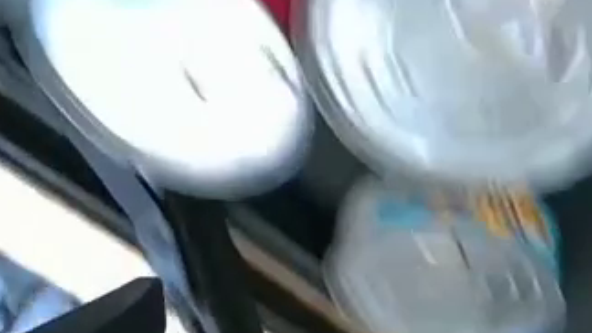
What's the camera's distance to the spot at x=496, y=139? I need it in millimetres. Reply in plain English. It's about 149 millimetres away.
Tell me: the spot at x=183, y=240 or the spot at x=17, y=176, which is nearer the camera? Reply in plain English. Going with the spot at x=183, y=240.
Determine the distance from the spot at x=183, y=240 to the spot at x=496, y=139. I need it in millimetres. Reply in plain English. I'd say 117 millimetres.
distance from camera to the spot at x=183, y=112? I need it in millimetres. Reply in plain English. The camera is 184 millimetres from the spot at x=183, y=112.
Along the optical axis, what's the offset from the spot at x=399, y=22 to the spot at x=223, y=63? I need it in millimetres. Reply in plain English. Just about 27 millimetres.
distance camera the spot at x=92, y=311
I need it in millimetres. Reply in plain English. 88 millimetres.
Tell me the distance between the spot at x=399, y=22 and the spot at x=92, y=311. I need it in millimetres. Reply in plain English. The distance is about 94 millimetres.
